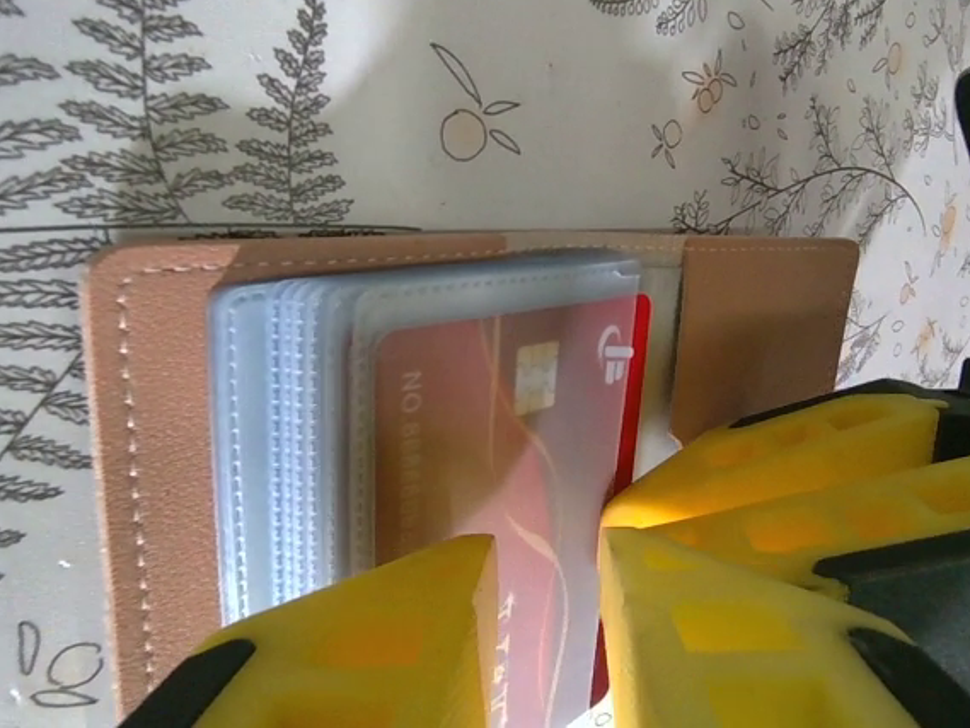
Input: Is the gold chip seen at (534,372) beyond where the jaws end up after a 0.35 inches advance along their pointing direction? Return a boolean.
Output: true
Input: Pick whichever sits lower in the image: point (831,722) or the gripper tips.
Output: point (831,722)
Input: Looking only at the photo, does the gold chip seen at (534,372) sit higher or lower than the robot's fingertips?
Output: higher
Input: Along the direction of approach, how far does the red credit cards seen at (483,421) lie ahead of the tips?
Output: 12 millimetres
